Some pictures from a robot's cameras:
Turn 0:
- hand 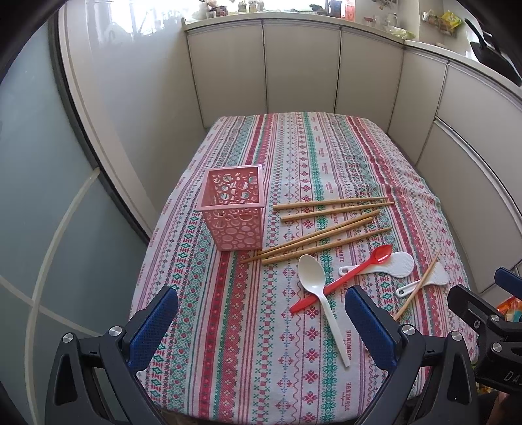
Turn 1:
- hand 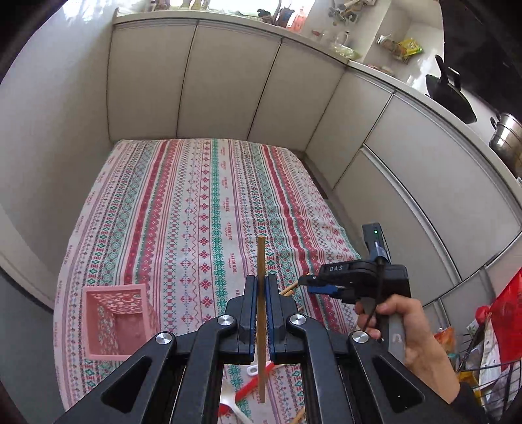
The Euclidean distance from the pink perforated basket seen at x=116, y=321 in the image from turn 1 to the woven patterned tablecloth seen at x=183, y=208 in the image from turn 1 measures 25 cm.
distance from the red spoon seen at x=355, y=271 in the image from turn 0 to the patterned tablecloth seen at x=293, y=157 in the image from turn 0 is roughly 31 cm
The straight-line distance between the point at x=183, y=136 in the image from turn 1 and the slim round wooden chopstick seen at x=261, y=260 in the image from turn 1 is 107 cm.
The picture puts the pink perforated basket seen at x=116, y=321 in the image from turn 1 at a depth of 21 cm.
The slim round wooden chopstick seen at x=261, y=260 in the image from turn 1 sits 13 cm from the camera.
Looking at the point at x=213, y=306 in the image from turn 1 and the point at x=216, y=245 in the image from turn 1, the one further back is the point at x=216, y=245 in the image from turn 1.
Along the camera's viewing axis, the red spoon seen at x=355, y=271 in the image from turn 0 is 27 cm out.
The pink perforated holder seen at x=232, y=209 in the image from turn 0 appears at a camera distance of 23 cm.
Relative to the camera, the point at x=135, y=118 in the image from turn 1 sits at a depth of 77 cm.
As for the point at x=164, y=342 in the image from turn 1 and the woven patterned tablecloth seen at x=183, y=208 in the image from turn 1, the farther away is the woven patterned tablecloth seen at x=183, y=208 in the image from turn 1.
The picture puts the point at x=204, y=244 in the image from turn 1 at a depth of 35 cm.
